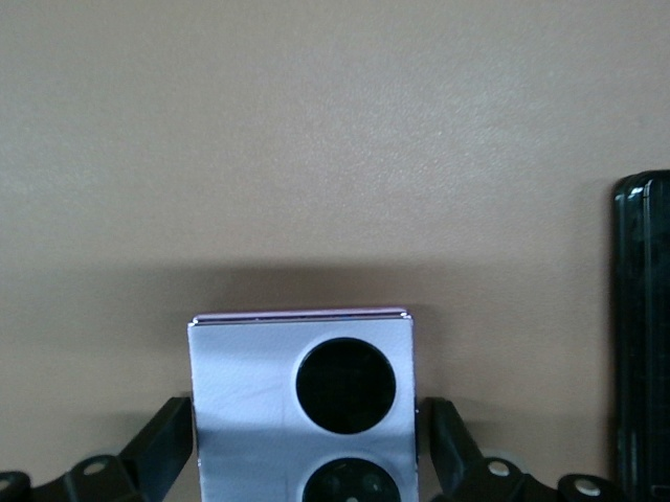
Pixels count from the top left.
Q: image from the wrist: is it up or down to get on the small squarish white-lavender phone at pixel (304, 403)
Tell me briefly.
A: Shift up, then it points at the small squarish white-lavender phone at pixel (304, 403).
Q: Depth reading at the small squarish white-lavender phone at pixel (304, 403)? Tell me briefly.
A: About 13.1cm.
